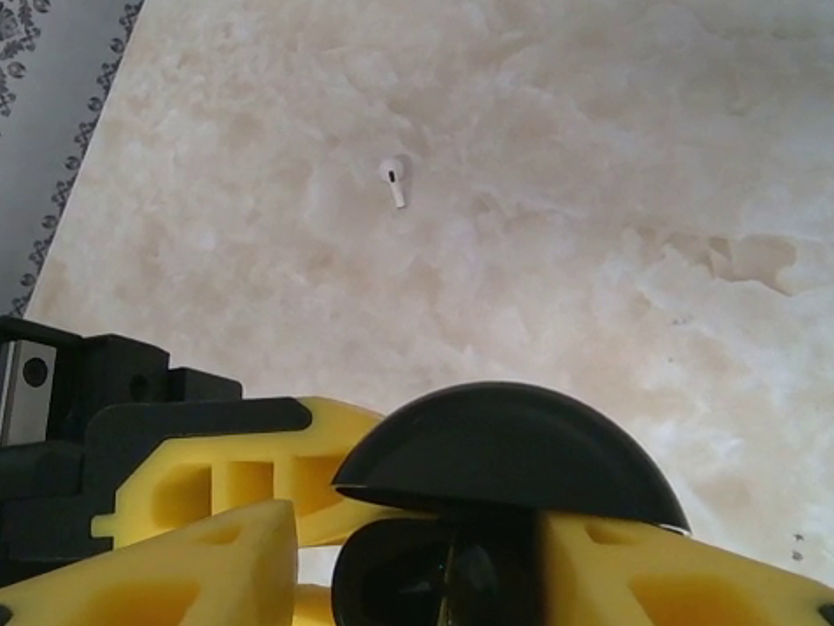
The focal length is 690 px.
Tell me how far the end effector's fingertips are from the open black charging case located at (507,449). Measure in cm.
1.8 centimeters.
